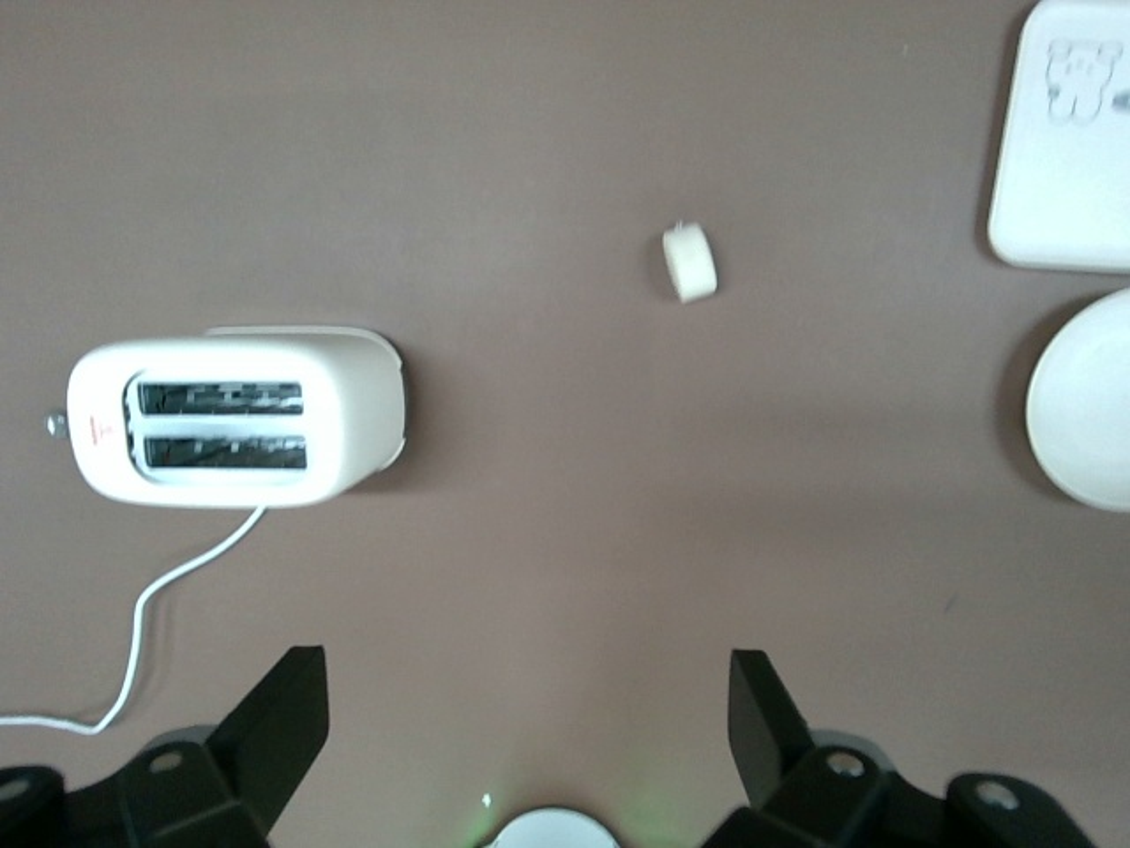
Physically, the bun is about 3 inches in length.
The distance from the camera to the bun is 23 inches.
